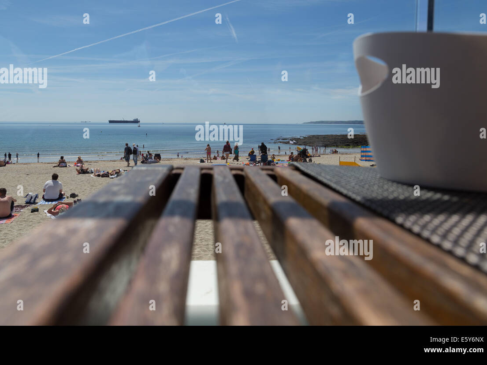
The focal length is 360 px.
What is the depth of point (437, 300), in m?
0.406
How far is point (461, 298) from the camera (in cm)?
38.0
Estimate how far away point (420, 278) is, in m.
0.435
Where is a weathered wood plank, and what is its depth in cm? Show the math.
Pixel: (321, 269)
Endpoints: (245, 188), (419, 324)
Apparent size = √((419 - 245)² + (324 - 188)²) = 221 px
Physical size ≈ 28.0 cm
Depth = focal length × physical size / apparent size = 360 × 28.0 / 221 = 45.6 cm
